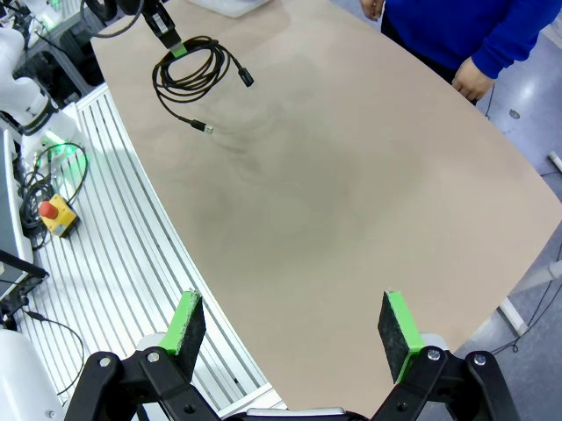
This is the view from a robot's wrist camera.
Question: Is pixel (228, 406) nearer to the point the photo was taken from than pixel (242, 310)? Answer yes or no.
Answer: no

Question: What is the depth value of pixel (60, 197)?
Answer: 66.3 cm

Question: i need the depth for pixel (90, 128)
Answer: 81.5 cm

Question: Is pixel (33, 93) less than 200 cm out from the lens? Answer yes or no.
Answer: yes

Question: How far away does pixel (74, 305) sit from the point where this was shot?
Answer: 61.4 cm

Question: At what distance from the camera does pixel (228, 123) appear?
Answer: 56.5 cm

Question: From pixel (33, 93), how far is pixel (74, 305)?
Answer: 57.6 cm

